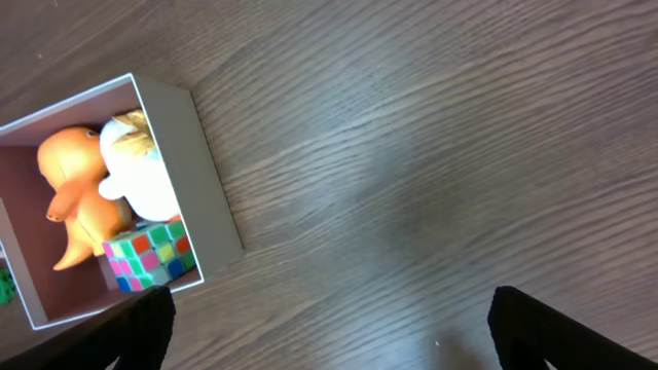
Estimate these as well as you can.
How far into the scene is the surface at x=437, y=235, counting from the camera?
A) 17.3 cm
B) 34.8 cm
B) 34.8 cm
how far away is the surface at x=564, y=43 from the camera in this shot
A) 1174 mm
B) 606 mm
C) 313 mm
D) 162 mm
C) 313 mm
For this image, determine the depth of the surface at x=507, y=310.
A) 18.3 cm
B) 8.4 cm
B) 8.4 cm
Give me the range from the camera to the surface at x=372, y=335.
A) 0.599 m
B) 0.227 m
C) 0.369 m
C) 0.369 m
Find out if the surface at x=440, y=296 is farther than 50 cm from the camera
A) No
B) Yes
A) No
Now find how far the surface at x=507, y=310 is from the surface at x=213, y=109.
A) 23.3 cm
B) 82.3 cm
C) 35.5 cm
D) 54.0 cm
C) 35.5 cm
